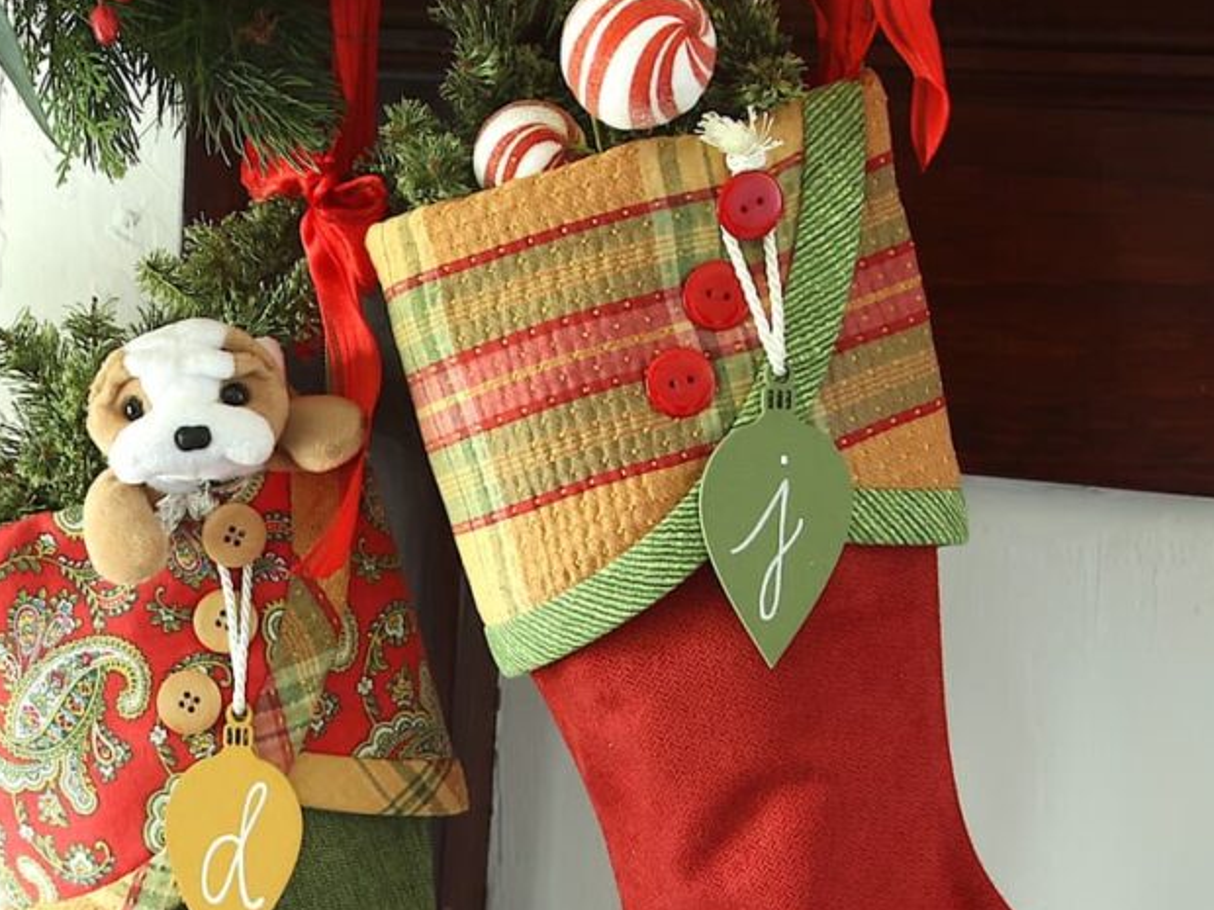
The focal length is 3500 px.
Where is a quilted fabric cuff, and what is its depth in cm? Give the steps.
Pixel: (594, 337)
Endpoints: (433, 460), (911, 249)
Span in the image = √((911 − 433)² + (460 − 249)²) = 522 px
Actual span ≈ 18.8 cm
Depth = focal length × actual span ÷ span in the image = 3500 × 18.8 ÷ 522 = 126.1 cm
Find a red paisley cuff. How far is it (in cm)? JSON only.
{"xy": [102, 683], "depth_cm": 134.2}
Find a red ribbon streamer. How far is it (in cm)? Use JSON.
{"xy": [337, 226], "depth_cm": 132.1}
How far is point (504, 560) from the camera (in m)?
1.28
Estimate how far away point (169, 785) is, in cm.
134.6
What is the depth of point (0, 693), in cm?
135.0
